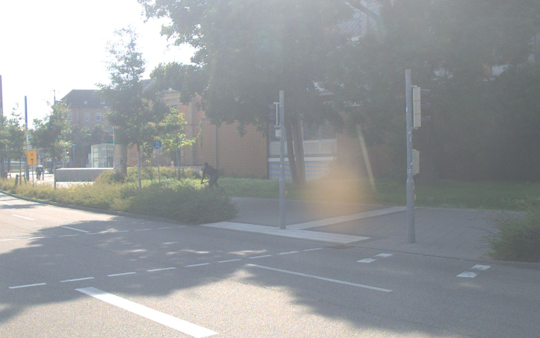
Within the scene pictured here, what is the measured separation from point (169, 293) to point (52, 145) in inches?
1011

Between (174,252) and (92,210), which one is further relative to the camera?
(92,210)

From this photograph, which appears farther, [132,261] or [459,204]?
[459,204]

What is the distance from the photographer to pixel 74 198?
25.5 metres

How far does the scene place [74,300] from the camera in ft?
22.5

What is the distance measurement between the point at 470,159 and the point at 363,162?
7893 millimetres

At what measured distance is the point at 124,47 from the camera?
70.5 feet

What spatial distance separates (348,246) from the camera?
11.7 meters

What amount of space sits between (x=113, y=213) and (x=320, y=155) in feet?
66.5

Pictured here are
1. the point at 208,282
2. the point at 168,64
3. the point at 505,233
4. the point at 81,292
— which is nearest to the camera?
the point at 81,292

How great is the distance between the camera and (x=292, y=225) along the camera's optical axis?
1543 centimetres

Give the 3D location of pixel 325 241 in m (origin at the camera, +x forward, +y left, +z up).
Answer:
(12.43, -1.24, -1.54)

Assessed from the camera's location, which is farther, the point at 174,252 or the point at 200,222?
the point at 200,222

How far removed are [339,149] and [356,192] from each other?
1562 cm

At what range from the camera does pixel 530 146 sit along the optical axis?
24856 mm

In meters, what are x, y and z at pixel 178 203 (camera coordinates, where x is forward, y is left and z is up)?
(18.15, 2.94, -1.05)

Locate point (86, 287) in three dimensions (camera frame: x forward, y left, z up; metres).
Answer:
(7.74, 2.51, -1.54)

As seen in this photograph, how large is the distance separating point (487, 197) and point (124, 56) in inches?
545

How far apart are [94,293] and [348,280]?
11.6ft

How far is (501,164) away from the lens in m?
30.3

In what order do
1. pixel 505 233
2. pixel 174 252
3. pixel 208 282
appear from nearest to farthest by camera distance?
pixel 208 282
pixel 505 233
pixel 174 252

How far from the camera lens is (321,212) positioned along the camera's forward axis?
1807 centimetres

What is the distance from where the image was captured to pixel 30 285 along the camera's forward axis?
7745 mm
